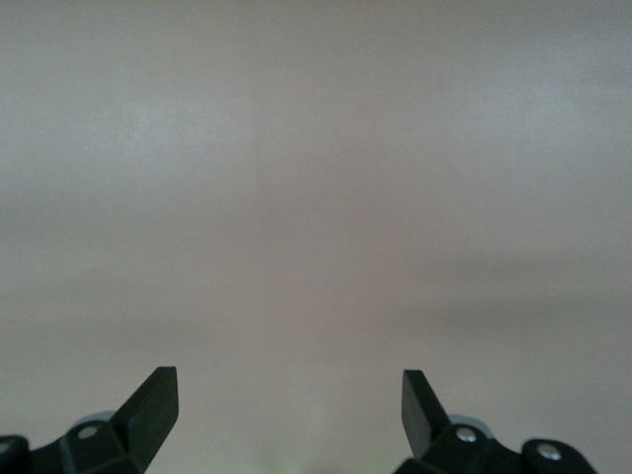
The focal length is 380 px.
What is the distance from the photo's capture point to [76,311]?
619 millimetres

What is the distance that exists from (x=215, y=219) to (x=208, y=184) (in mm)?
55

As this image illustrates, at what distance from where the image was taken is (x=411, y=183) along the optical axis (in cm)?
56.3

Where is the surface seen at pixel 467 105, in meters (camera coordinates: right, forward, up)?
(0.212, 0.541, 0.190)

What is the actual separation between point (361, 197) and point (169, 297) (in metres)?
0.34

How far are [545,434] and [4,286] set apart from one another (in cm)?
91.7

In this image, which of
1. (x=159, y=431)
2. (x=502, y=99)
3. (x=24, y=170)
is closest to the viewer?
(x=159, y=431)

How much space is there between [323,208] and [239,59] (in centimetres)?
24.5

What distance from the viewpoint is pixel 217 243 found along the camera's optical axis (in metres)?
0.59

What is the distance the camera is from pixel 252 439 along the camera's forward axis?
64.5cm

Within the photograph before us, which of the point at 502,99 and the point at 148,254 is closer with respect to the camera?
the point at 502,99

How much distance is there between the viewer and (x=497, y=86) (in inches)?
21.09

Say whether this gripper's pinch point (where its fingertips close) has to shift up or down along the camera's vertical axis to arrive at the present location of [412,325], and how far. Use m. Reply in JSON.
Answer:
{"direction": "down", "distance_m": 0.077}

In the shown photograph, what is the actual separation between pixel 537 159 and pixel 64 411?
0.86 meters

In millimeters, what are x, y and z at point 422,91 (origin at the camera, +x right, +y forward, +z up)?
(147, 541, 209)

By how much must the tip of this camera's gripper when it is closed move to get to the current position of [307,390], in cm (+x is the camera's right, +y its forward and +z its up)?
(-0.7, 46.1, -19.0)

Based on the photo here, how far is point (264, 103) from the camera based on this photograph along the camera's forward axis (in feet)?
1.81

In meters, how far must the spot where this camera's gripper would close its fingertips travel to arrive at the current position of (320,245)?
0.42

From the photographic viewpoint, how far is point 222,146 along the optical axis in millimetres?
566

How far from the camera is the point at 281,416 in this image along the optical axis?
635 mm

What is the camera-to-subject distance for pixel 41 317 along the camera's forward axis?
0.62 meters

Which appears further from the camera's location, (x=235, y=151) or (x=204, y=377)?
(x=204, y=377)

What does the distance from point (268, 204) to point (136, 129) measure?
0.738ft

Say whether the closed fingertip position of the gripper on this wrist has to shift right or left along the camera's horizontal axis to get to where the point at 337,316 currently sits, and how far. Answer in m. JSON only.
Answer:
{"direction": "right", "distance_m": 0.040}

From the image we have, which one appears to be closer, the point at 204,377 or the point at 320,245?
the point at 320,245

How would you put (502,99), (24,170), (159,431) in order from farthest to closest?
(24,170) > (502,99) > (159,431)

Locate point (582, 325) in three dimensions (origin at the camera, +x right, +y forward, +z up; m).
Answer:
(0.409, 0.587, -0.135)
